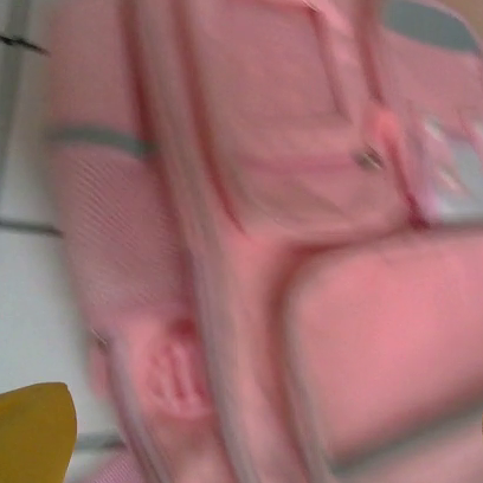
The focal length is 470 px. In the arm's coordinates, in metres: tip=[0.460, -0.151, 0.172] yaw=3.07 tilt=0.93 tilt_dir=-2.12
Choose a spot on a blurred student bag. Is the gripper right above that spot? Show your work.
Blurred student bag: at (345, 258)
Spot straight below the gripper: (108, 401)
Gap right in the image: about 0.093 m
Gap up in the image: about 0.067 m
Image right, in the arm's axes = (cos(yaw), sin(yaw)) = (cos(3.07), sin(3.07)) = (-0.997, 0.072)
Image up, in the arm's axes = (-sin(yaw), cos(yaw)) = (-0.072, -0.997)
Move = gap right * image right + gap up * image up = 0.093 * (-0.997, 0.072) + 0.067 * (-0.072, -0.997) = (-0.098, -0.060) m
Target = tip + move = (0.460, -0.151) + (-0.098, -0.060) = (0.362, -0.211) m
Distance to move = sqrt((-0.098)^2 + (-0.060)^2) = 0.115 m
Lined up (within 0.02 m)? 0.115 >= 0.02, so no
